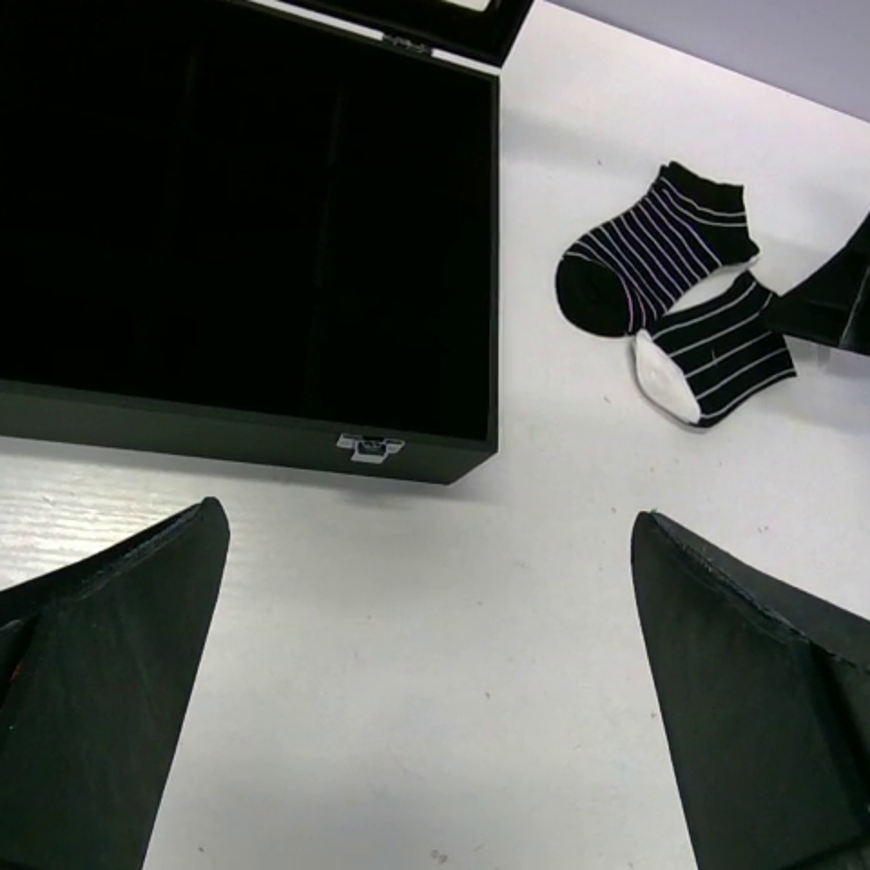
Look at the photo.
If you index the photo as a matrix with rows counted from the top, does the latch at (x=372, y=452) sit in an earlier row than the sock at (x=626, y=272)?

No.

When painting this scene from back to front, would the sock at (x=626, y=272) be painted after the latch?

No.

If a scanner swept across the photo starting from its left edge, which would it reach first, the sock at (x=626, y=272) or the latch?

The latch.

Which way, left or right in the camera's view, would the latch move if kicked on the side turned toward the sock at (x=626, y=272)?

Left.

If a background remover erased everything farther away than the nearer of the sock at (x=626, y=272) and the latch, would the sock at (x=626, y=272) survive?

No.

If this image were a map with north pointing down, which of the sock at (x=626, y=272) or the latch would lie further north?

The latch.

